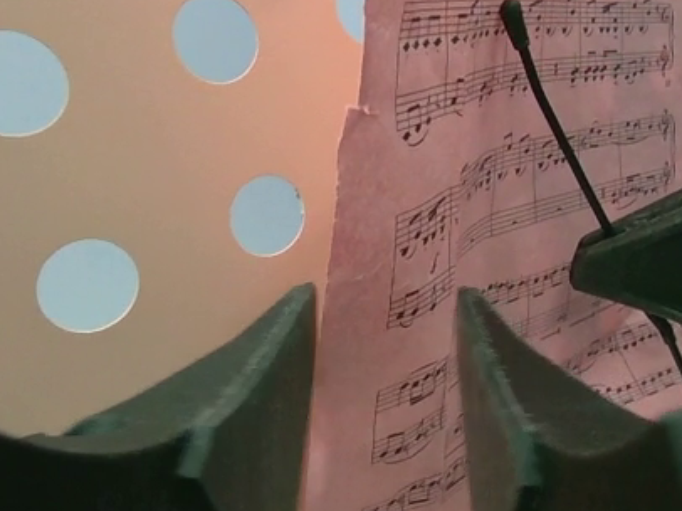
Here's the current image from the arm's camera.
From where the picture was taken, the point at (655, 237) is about 180 millimetres away.
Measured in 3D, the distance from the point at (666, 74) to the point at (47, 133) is 210 millimetres.
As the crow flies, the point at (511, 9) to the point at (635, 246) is 77 millimetres.
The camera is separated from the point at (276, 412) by 105 millimetres.
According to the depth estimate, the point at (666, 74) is 233 millimetres from the camera.
